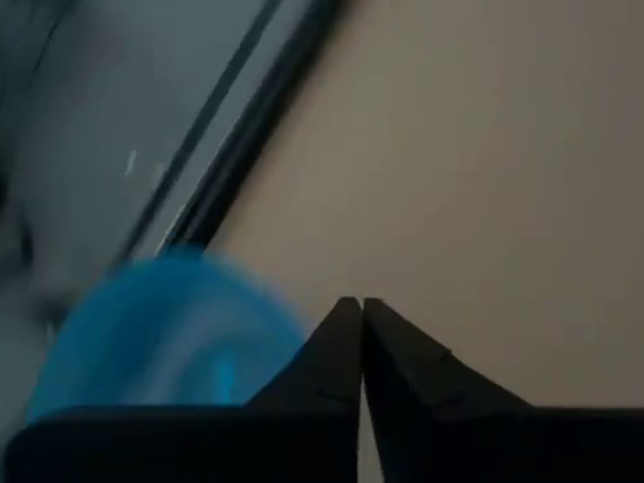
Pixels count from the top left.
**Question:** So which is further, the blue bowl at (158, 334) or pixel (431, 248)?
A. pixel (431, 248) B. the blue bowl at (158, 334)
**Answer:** B.

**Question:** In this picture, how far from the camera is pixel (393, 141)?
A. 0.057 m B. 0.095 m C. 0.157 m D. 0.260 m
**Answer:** D.

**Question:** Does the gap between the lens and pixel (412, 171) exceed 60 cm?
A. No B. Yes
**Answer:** A.

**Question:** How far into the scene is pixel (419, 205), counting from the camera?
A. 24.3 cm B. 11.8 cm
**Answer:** A.

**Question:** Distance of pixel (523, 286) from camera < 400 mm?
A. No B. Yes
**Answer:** B.

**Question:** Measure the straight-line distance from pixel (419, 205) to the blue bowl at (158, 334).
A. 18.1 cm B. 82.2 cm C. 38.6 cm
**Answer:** A.

